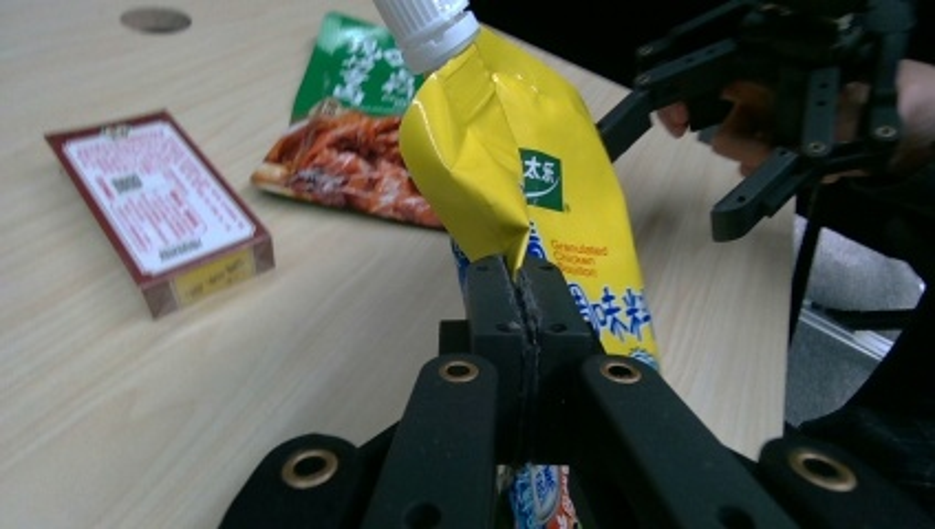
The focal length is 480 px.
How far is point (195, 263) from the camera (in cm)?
21.1
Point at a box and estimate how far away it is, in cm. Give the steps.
Position in the image: (190, 236)
Edge pixels: (106, 233), (213, 168)
Apparent size = √((213 - 106)² + (233 - 168)²) = 125 px
Physical size ≈ 5.9 cm
Distance from the camera = focal length × physical size / apparent size = 480 × 5.9 / 125 = 22.7 cm
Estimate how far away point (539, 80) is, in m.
0.166
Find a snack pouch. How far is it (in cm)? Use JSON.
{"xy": [331, 164], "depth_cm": 29.2}
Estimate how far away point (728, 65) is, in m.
0.235
